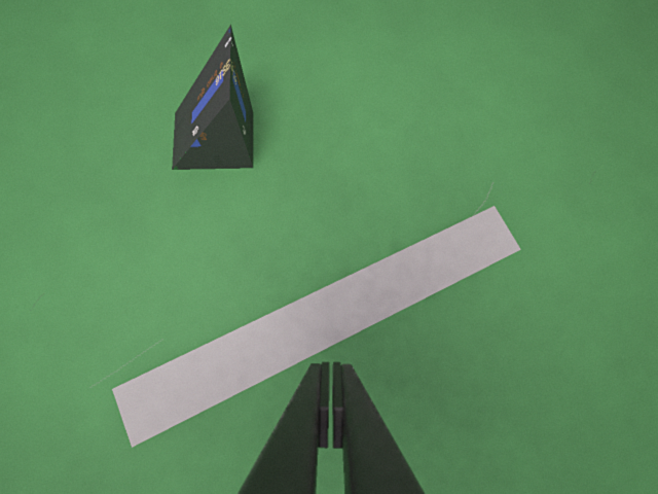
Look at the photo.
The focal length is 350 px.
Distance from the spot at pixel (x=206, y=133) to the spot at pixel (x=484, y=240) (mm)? 174
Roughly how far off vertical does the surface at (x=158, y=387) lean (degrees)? 90
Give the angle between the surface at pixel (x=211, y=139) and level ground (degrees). 90
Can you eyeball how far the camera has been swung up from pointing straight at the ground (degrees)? 14
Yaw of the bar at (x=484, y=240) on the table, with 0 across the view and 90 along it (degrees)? 26
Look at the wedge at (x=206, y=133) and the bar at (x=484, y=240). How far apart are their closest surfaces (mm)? 88
